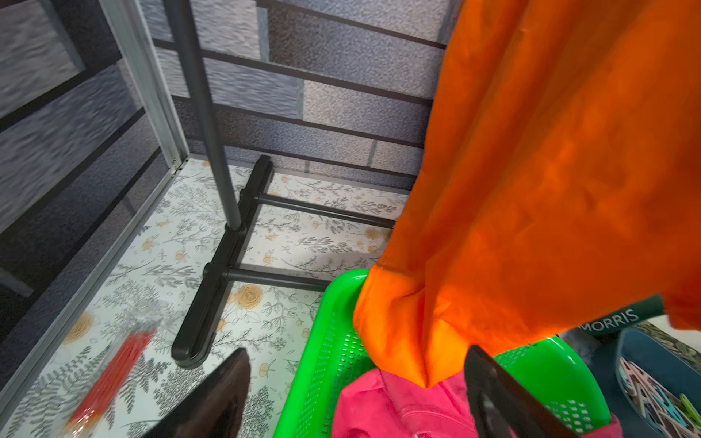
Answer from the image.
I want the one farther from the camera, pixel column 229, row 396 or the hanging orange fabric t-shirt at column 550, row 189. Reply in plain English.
Between pixel column 229, row 396 and the hanging orange fabric t-shirt at column 550, row 189, the more distant from the lens is the hanging orange fabric t-shirt at column 550, row 189.

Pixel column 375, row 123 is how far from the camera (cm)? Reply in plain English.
From where the picture was taken, pixel column 375, row 123 is about 54.1 centimetres away.

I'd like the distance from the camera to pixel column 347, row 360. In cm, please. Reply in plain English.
The z-distance from the camera to pixel column 347, row 360 is 36.4 centimetres.

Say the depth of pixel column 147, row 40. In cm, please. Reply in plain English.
From where the picture was taken, pixel column 147, row 40 is about 42.2 centimetres away.

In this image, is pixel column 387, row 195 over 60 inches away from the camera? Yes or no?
No.

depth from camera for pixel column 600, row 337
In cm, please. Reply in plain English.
The z-distance from the camera to pixel column 600, row 337 is 47.1 centimetres.

